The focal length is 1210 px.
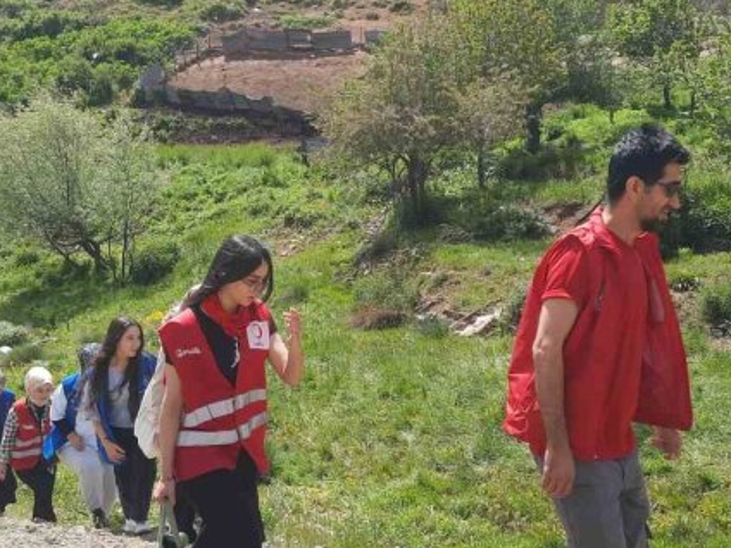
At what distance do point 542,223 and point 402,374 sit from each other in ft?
29.1

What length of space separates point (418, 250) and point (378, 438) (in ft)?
35.1

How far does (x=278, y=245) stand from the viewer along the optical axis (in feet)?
102

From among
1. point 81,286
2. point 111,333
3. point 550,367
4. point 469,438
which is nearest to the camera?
point 550,367

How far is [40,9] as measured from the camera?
65.0 m

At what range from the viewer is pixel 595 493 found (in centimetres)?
464

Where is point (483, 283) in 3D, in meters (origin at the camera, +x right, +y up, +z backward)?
(2.17, -0.18, -22.07)

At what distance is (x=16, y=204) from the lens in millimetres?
33256

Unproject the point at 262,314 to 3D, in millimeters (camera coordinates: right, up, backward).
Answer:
(-469, -186, -5526)

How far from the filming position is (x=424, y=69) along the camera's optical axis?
27.6 m

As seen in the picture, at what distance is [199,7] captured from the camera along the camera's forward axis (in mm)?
63057

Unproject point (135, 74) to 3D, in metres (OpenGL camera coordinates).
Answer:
(-10.13, 8.77, -53.37)

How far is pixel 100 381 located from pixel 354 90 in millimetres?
19285

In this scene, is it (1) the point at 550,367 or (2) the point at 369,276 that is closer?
(1) the point at 550,367

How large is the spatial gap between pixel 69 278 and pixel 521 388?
30747 mm

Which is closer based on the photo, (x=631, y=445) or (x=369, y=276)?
(x=631, y=445)

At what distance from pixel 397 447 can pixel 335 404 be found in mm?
2244

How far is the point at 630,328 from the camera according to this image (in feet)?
15.3

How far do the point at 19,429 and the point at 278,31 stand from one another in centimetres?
4549

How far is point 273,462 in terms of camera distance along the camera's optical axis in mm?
14511

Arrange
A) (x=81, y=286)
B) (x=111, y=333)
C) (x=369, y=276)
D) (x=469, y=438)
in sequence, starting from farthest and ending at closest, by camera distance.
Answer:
1. (x=81, y=286)
2. (x=369, y=276)
3. (x=469, y=438)
4. (x=111, y=333)

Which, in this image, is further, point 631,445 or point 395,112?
point 395,112

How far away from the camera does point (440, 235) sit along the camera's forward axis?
25922mm
